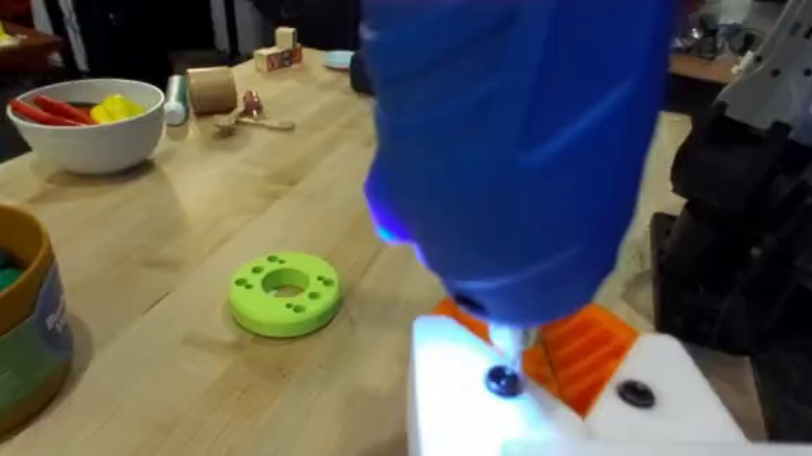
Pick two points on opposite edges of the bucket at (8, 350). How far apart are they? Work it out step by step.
Real span ≈ 14.6 cm
Opposite edges: (8, 206), (8, 434)
Span in the image = 434 − 206 = 228 px
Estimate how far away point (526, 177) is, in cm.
9.1
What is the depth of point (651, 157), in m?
0.704
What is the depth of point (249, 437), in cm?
31.9
